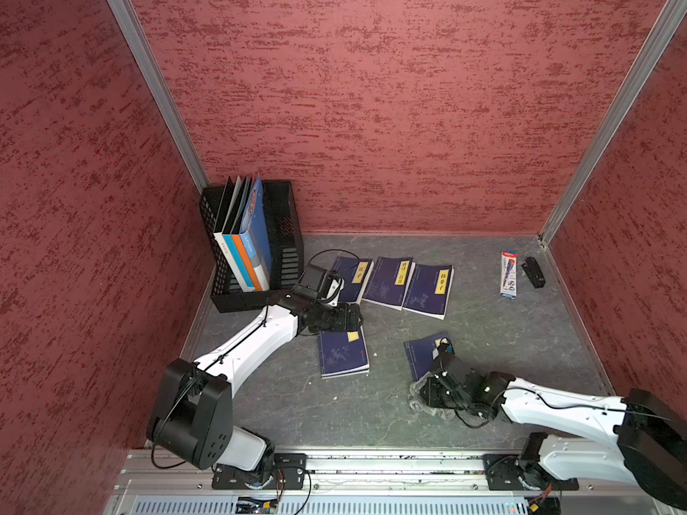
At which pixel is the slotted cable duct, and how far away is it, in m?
(143, 507), 0.714 m
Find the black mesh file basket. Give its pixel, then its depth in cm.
(250, 227), 80.7 cm
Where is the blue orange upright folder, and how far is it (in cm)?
(253, 241), 83.6 cm
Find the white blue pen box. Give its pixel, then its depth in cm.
(508, 285), 108.0 cm
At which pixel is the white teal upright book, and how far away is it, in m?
(225, 241), 0.816 m
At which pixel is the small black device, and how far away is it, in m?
(531, 267), 1.095 m
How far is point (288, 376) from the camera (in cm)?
89.9
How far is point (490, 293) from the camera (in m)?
1.079
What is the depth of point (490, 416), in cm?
60.4
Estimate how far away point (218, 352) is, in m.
0.486
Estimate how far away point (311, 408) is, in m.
0.848
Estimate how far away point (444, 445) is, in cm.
79.6
